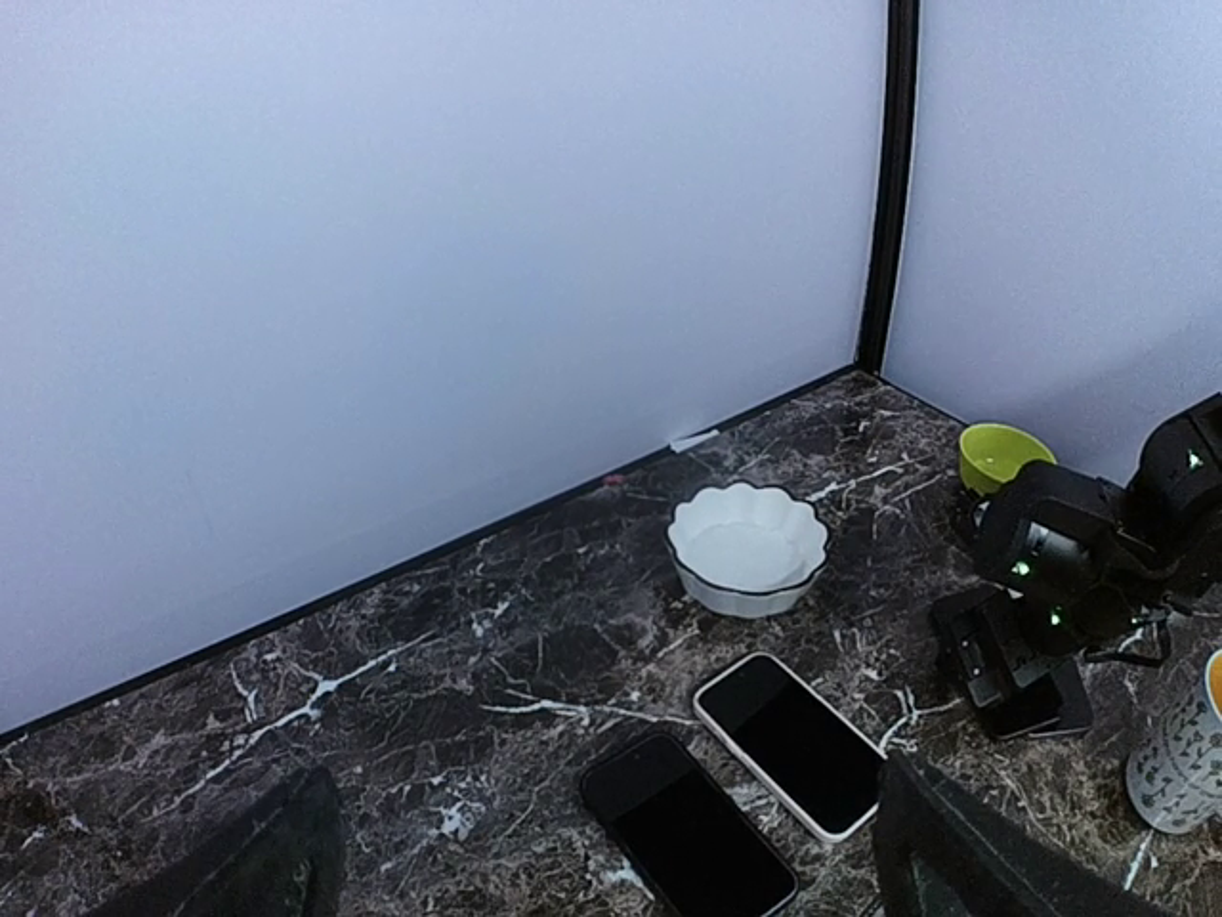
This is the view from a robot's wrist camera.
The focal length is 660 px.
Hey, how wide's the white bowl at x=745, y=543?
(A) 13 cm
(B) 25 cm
(A)
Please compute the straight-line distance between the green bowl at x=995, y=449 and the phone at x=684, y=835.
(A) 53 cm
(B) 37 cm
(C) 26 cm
(A)
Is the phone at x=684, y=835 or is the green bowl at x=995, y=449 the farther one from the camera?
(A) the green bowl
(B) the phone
(A)
